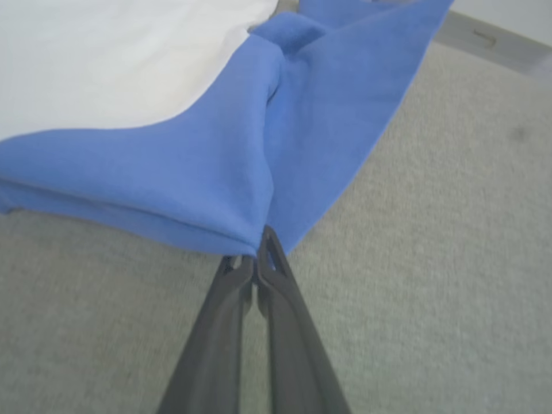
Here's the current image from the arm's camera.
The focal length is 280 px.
Need the farther of pixel (332, 269) and pixel (168, 30) from the camera. pixel (168, 30)
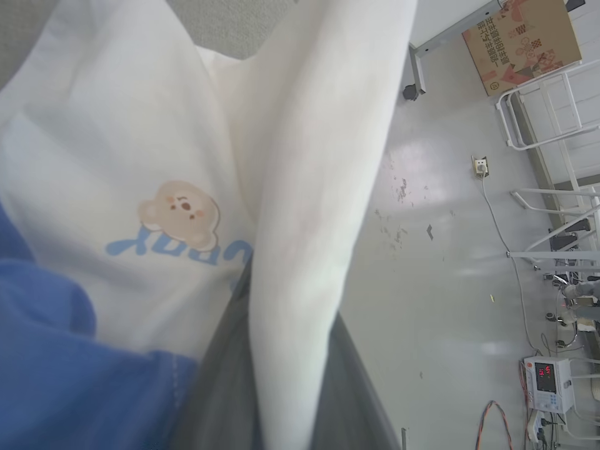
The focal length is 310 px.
Need the farther of pixel (494, 37) and pixel (240, 50) from the camera. pixel (494, 37)
